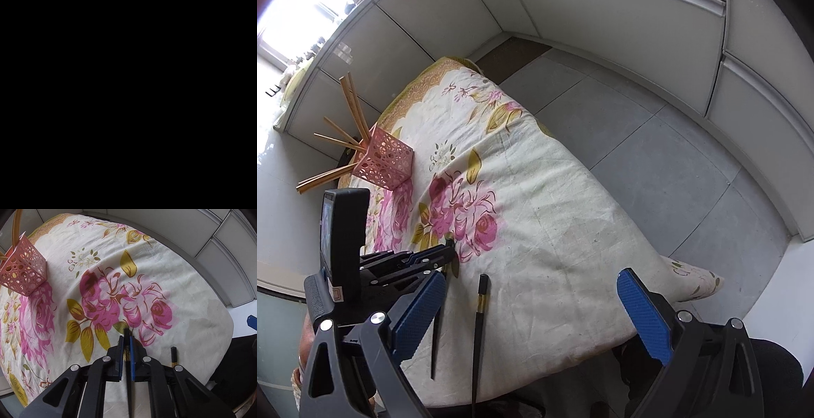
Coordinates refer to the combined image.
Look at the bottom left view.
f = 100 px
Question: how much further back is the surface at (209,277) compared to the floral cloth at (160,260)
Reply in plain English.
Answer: 0.307 m, approximately.

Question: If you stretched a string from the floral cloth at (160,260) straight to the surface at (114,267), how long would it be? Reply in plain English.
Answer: It's about 0.079 m.

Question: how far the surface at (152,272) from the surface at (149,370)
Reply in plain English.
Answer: Looks like 0.133 m.

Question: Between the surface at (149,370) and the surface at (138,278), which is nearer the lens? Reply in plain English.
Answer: The surface at (149,370) is closest.

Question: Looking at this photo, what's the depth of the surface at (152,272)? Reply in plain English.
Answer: The camera is 0.146 m from the surface at (152,272).

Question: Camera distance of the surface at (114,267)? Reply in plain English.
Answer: The depth is 0.146 m.

